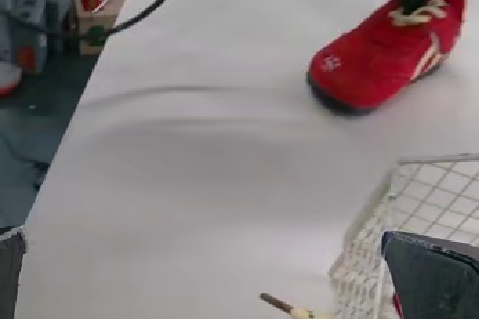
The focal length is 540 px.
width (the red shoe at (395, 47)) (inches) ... 2.6
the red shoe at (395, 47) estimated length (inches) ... 6.0
